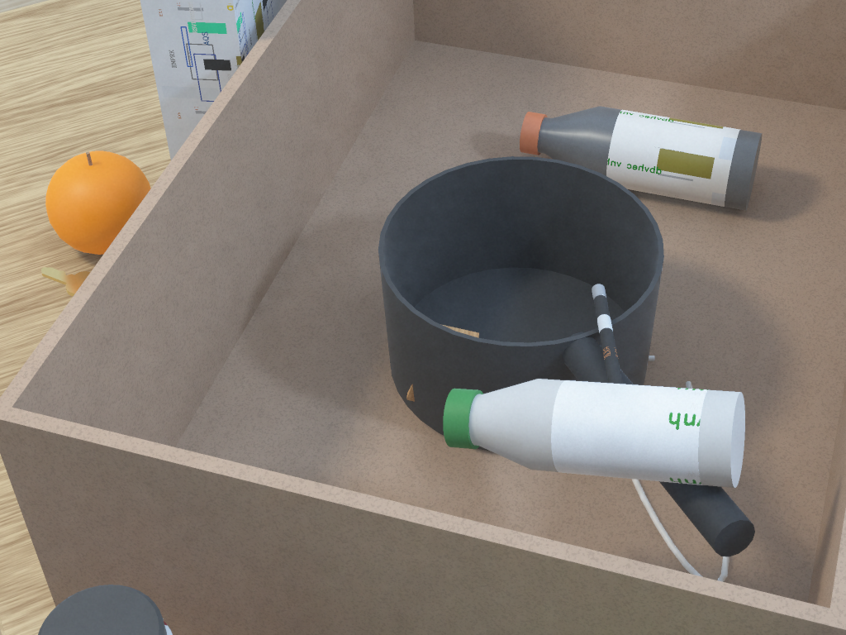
### Is the camera more than 0.4 meters away from the pen at 606,335? (yes/no)
yes

### I'd like the distance from the camera to the bottle at 605,429. Answer in metres. Leave out the unit.
0.685

### Compute the depth difference, the point at 144,49 minus the point at 715,371. Answer in metres. Leave out the unit.
0.285

